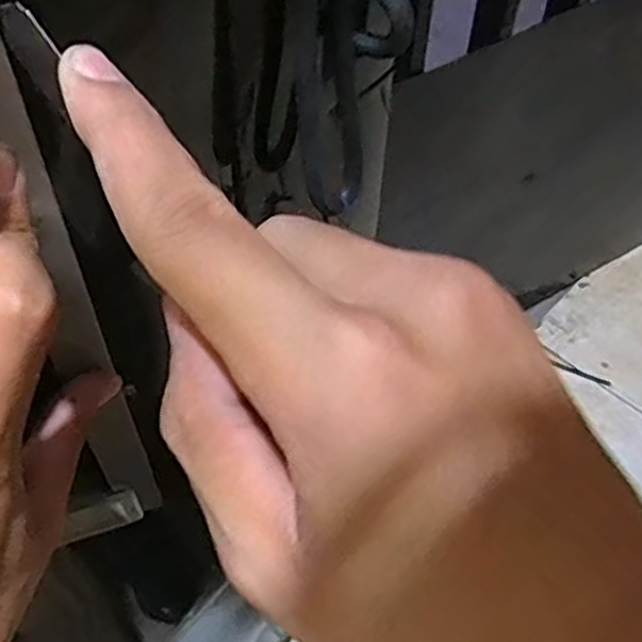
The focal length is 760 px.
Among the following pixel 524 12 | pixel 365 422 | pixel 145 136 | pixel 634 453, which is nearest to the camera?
pixel 365 422

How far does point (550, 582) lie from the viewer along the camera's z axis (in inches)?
5.44

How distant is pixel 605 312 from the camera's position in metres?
1.203

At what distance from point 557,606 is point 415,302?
58 millimetres

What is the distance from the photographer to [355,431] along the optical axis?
0.131m

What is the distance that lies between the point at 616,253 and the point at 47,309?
1.281 metres

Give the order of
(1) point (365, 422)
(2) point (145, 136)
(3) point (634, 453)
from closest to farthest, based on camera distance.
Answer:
(1) point (365, 422) → (2) point (145, 136) → (3) point (634, 453)

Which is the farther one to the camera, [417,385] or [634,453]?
[634,453]

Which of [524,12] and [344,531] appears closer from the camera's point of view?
[344,531]

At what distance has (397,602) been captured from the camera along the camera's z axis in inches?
5.45

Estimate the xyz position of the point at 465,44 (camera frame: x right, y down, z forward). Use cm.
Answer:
(13.8, -26.4, 72.2)

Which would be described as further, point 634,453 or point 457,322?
point 634,453

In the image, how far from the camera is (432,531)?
0.135 m

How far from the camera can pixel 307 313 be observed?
13.7cm

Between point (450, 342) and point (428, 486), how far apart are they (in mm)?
27

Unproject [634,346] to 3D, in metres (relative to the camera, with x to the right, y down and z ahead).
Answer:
(0.466, 0.037, 1.174)

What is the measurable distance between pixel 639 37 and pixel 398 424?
0.962 meters

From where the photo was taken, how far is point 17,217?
20.0cm

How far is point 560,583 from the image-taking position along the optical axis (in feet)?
0.455

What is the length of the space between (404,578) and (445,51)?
26.91 inches

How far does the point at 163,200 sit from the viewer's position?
151mm

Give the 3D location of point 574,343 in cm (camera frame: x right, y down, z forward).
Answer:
(37.8, 3.2, 117.1)

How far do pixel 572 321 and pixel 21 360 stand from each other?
110.3cm
